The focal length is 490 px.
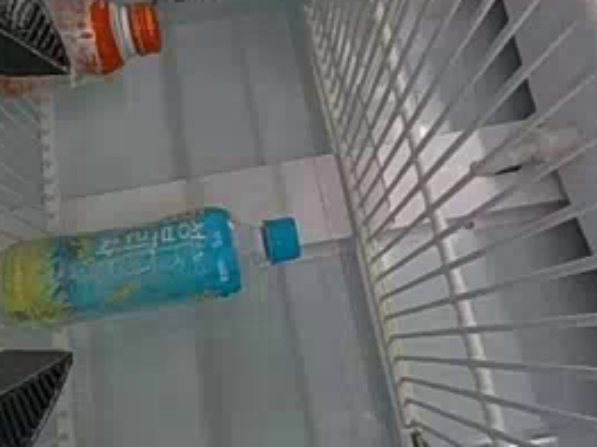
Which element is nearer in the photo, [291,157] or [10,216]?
[10,216]

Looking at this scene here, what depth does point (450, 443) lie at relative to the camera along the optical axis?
0.396 meters

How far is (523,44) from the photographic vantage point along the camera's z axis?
19.63 inches

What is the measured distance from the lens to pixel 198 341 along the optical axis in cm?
45.2

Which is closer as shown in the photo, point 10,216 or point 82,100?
point 10,216

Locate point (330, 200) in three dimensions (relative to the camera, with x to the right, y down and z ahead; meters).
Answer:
(0.029, -0.022, 0.476)

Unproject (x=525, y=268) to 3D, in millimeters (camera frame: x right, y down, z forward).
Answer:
(209, 42, 483)

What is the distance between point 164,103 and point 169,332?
9.24 inches

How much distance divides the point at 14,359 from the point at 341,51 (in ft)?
1.163

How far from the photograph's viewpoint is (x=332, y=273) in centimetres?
47.3

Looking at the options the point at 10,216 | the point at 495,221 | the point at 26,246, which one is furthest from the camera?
the point at 495,221

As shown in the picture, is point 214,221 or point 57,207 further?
point 57,207

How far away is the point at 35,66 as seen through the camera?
0.154 meters

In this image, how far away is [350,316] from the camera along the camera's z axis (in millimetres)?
469

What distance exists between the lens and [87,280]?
12.27 inches

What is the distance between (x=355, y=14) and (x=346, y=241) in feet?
0.667

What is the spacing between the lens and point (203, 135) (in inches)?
19.67

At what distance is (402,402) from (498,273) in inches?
5.98

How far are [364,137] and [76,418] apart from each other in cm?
35.1

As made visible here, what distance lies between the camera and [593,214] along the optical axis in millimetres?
451

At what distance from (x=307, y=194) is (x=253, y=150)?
7.5 cm

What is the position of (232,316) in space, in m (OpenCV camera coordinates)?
(-0.062, 0.086, 0.458)

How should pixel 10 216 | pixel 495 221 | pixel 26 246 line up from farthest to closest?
pixel 495 221
pixel 10 216
pixel 26 246
